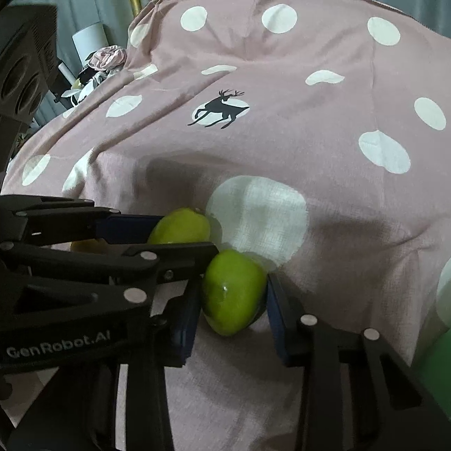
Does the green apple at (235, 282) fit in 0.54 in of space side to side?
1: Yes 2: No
2
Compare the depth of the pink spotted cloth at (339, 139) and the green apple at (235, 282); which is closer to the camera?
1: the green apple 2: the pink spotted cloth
1
